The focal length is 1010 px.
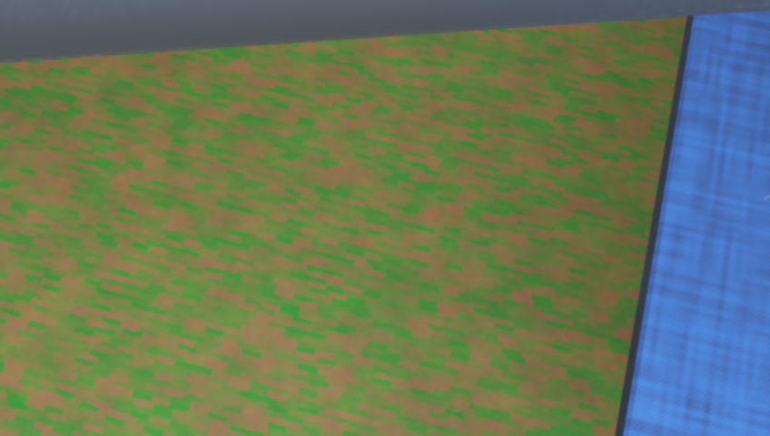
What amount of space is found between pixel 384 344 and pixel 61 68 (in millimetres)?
751

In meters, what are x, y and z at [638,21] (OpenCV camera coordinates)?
(0.446, -0.346, 1.770)

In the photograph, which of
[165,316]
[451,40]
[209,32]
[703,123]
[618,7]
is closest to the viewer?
[618,7]

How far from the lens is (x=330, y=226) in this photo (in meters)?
1.563

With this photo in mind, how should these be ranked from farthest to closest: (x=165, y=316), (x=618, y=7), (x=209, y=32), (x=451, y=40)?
(x=451, y=40), (x=165, y=316), (x=209, y=32), (x=618, y=7)

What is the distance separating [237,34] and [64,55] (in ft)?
0.156

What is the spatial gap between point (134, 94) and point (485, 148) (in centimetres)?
59.4

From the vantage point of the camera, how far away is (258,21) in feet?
0.601

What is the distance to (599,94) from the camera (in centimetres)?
169.1

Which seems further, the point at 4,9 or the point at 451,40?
the point at 451,40

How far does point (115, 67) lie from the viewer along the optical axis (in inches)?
67.76

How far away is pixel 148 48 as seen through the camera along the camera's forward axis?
0.201 metres

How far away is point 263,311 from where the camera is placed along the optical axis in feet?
4.891

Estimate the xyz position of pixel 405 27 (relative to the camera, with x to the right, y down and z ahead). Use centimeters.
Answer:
(0.4, -3.3, 17.7)

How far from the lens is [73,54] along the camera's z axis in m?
0.210

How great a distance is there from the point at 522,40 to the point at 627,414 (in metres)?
1.371

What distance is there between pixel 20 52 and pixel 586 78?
1.564 metres

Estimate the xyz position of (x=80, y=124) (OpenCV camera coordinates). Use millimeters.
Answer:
(-503, -154, 1661)

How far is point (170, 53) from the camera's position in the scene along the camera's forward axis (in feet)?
5.698

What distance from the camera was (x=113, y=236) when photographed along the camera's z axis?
5.101 ft

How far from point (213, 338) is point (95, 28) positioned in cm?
130.4

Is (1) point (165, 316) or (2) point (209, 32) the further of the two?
(1) point (165, 316)
